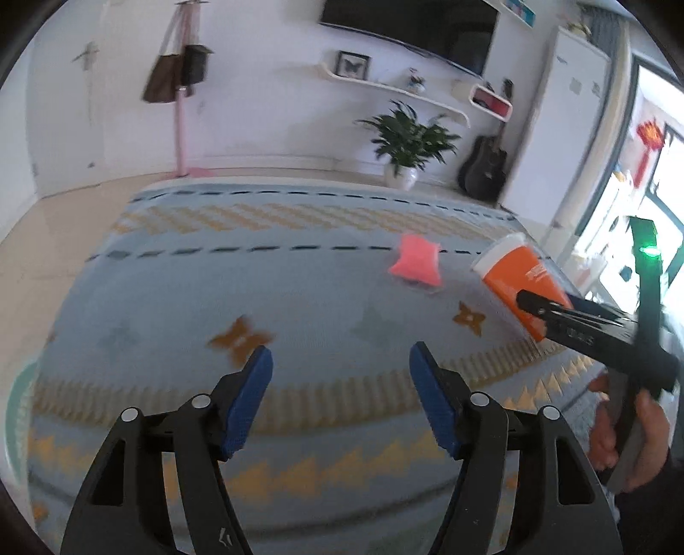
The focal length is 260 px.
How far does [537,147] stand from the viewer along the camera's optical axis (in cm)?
136.8

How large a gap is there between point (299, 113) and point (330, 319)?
1462 mm

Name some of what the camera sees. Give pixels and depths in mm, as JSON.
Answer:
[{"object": "potted plant", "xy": [406, 145], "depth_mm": 1229}, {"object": "packet", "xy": [417, 263], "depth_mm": 233}, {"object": "black guitar", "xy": [485, 169], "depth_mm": 1636}, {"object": "pink coat stand", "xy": [180, 128], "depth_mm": 933}, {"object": "light blue patterned rug", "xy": [257, 278], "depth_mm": 205}]

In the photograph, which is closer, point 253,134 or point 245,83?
point 245,83

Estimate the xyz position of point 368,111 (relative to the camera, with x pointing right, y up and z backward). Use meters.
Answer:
(0.155, 1.011, -1.315)

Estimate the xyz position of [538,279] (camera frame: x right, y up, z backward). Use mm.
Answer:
(180, 3, -194)

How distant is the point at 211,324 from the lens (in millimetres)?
164

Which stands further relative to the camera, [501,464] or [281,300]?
[281,300]

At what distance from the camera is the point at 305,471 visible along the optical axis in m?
0.11

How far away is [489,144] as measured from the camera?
1.52 metres

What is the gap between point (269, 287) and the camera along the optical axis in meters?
0.20

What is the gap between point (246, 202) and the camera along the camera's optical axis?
291 mm

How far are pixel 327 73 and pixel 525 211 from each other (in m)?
1.77

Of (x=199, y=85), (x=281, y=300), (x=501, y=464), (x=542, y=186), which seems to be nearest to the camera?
(x=501, y=464)

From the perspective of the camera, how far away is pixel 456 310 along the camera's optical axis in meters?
0.22

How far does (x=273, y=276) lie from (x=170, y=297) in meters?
0.09

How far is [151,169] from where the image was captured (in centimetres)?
117.8

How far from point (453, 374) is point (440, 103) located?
170.1cm
